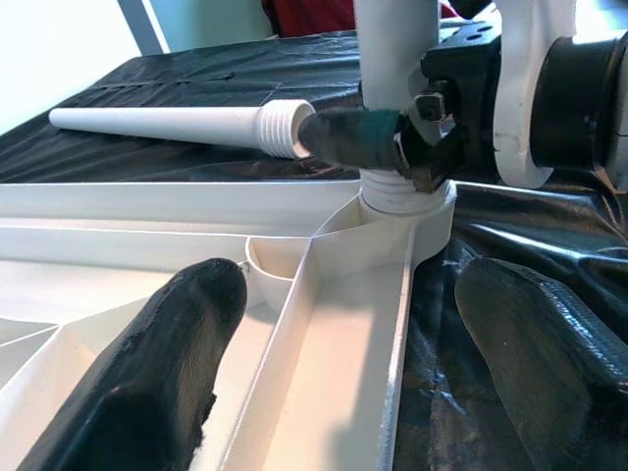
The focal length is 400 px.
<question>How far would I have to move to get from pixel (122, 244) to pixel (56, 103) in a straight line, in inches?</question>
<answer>roughly 19.0 in</answer>
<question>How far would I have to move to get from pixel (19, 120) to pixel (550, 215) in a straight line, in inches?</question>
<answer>roughly 24.8 in</answer>
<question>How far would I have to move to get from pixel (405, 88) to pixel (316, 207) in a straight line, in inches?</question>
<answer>roughly 3.7 in</answer>
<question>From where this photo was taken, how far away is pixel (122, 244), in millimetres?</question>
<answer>roughly 239 mm</answer>
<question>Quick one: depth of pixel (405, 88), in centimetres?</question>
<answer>roughly 17.8 cm</answer>
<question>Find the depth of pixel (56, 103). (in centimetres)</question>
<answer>roughly 58.8 cm</answer>
